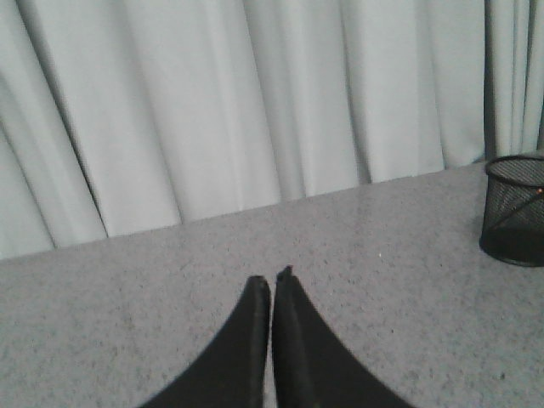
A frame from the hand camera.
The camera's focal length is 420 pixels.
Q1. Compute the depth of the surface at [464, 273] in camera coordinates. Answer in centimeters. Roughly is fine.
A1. 44cm

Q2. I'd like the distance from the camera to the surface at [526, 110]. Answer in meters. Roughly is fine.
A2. 0.73m

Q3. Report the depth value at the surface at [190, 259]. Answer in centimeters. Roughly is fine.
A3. 53cm

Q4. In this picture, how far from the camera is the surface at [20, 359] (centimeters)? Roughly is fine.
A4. 40cm

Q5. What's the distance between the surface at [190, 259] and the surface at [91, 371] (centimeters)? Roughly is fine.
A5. 18cm

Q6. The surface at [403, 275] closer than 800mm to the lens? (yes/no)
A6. yes

